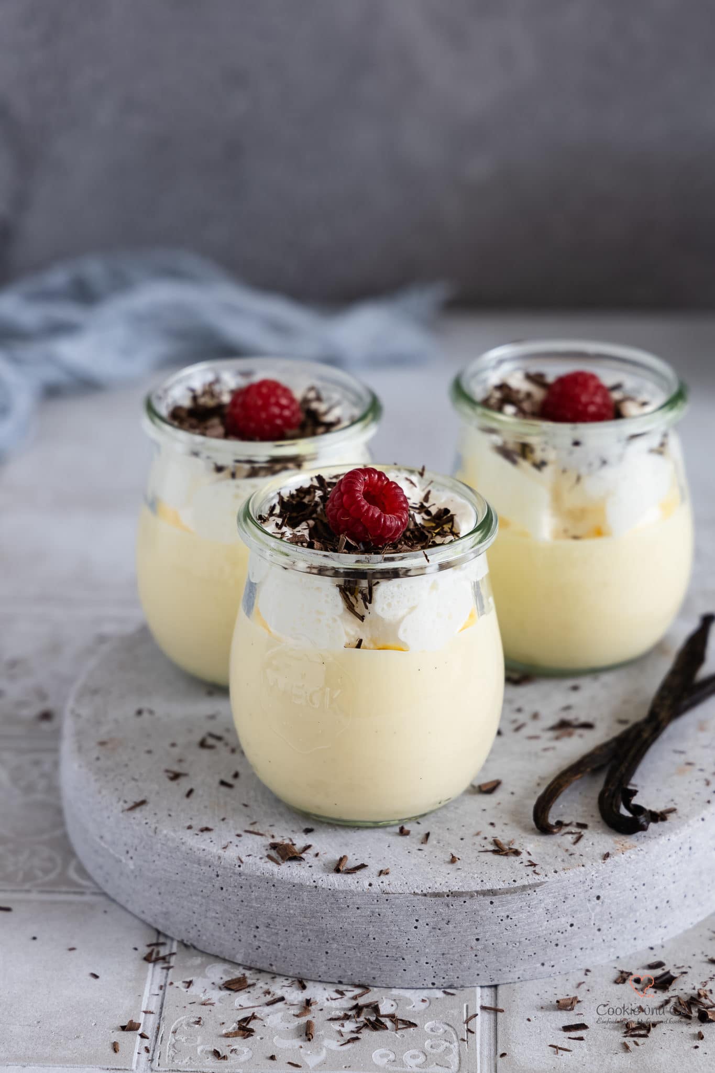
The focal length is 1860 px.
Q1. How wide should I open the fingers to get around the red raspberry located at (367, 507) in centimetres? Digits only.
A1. 2.1

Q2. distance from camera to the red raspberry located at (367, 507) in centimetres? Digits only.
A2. 48.7

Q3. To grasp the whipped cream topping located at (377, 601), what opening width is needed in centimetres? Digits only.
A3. 6.4

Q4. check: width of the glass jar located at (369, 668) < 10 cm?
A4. yes

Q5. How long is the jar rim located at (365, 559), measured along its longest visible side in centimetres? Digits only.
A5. 6.7

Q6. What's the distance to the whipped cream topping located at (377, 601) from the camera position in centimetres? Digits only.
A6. 49.0

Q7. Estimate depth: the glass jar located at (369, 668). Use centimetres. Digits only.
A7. 49.3

